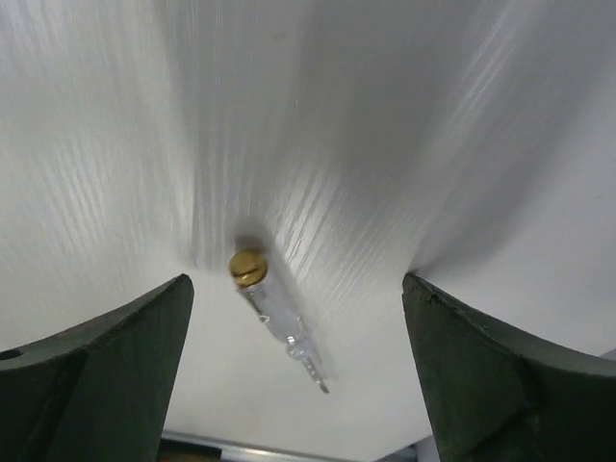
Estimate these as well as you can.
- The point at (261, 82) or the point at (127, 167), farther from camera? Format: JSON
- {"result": "point at (127, 167)"}
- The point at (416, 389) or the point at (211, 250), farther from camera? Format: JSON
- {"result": "point at (416, 389)"}
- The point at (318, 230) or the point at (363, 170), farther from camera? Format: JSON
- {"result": "point at (318, 230)"}
